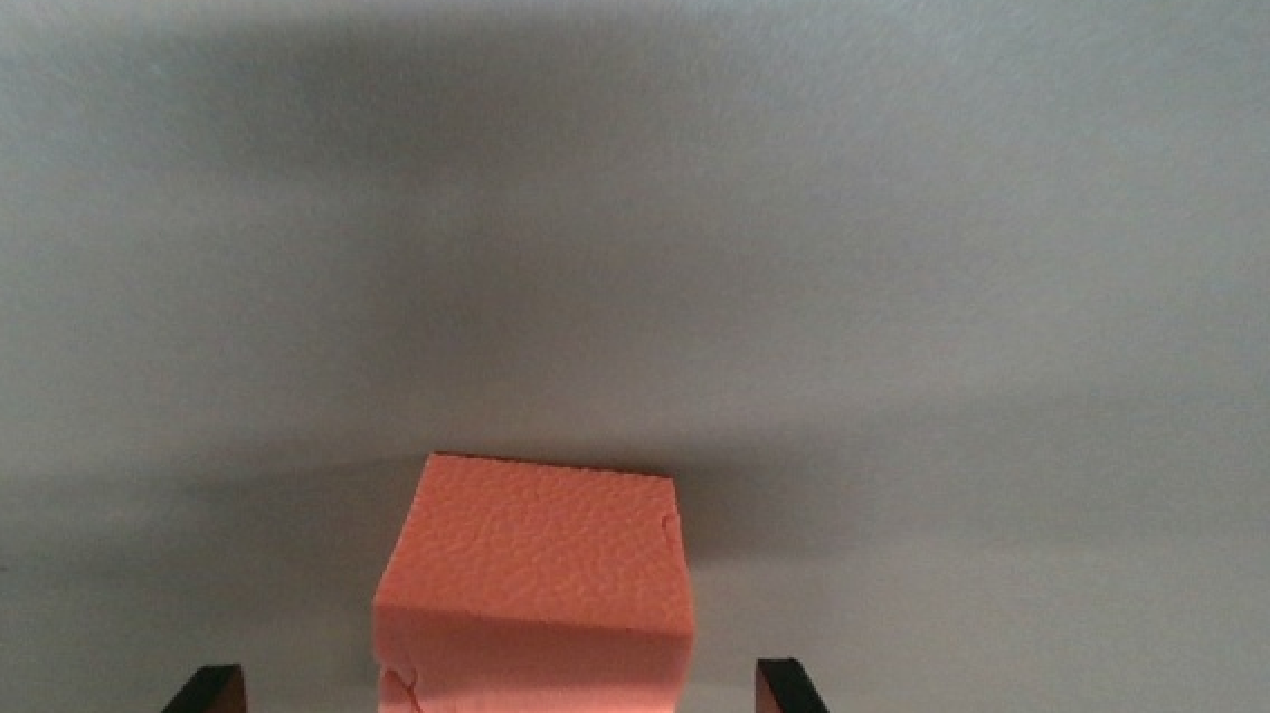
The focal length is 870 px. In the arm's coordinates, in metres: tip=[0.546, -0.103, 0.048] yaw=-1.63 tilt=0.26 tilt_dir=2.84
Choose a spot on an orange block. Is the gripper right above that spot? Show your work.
Orange block: pixel (533, 595)
Going straight down, the gripper lands at: (503, 678)
Error right in the image ≈ 0.005 m
Error up in the image ≈ 0.016 m
Image right, in the arm's axes = (cos(yaw), sin(yaw)) = (cos(-1.63), sin(-1.63)) = (-0.059, -0.998)
Image up, in the arm's axes = (-sin(yaw), cos(yaw)) = (0.998, -0.059)
Move = error right × image right + error up × image up = 0.005 × (-0.059, -0.998) + 0.016 × (0.998, -0.059) = (0.016, -0.006) m
New position = tip + move = (0.546, -0.103) + (0.016, -0.006) = (0.562, -0.109) m
Distance to move = √(0.016² + (-0.006)²) = 0.017 m
Lined up (within 0.02 m)? 0.017 < 0.02, so yes
